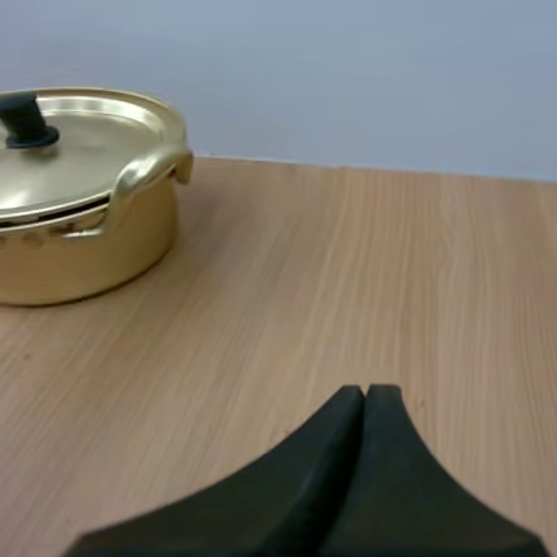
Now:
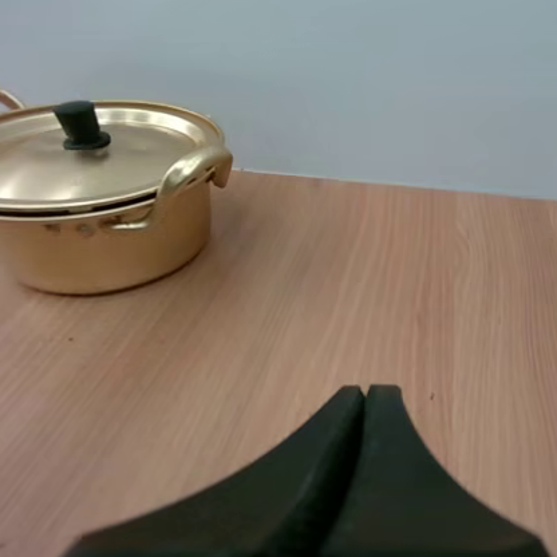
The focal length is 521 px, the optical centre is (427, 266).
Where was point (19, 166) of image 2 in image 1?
out of view
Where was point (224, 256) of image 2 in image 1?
[193, 255]
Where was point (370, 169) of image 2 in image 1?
[348, 152]
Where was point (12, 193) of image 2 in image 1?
out of view
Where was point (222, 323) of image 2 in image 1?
[192, 332]
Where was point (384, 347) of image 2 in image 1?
[365, 353]
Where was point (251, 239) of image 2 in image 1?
[222, 234]
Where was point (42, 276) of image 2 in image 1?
out of view
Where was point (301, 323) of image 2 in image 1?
[276, 329]
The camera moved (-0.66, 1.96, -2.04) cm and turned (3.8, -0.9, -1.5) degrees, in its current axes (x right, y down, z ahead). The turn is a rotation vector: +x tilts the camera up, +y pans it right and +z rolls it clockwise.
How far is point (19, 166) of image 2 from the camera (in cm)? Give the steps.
Match in image 1: out of view, so can't triangulate
Depth ≈ 30.1 cm
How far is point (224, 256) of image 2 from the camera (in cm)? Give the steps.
Match in image 1: (193, 255)
Lens distortion: small
Corrected for the turn = (193, 255) rotated by (-3.8, 0.9, 1.5) degrees = (203, 284)
Shift in y = 284 − 256 = 28 px
Pixels from centre = 284 − 266 = 18 px
Depth = (focal length × move down − pixels from centre × move ahead) / shift = (521 × 1.96 − 18 × (-2.04)) / 28 = (1021.16 − (-36.72)) / 28 = 1057.88 / 28 = 37.8 cm
